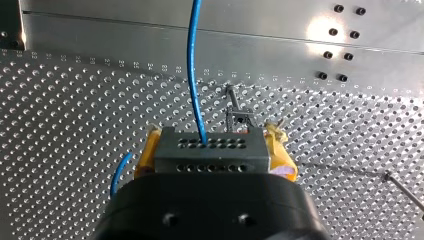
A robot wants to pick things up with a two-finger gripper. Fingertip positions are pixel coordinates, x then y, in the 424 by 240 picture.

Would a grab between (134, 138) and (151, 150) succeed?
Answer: No

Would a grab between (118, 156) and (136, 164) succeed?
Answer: No

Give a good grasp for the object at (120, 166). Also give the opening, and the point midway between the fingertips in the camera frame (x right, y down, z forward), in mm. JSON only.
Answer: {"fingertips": [[115, 163], [129, 170]], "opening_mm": 25, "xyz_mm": [-147, 63, 488]}

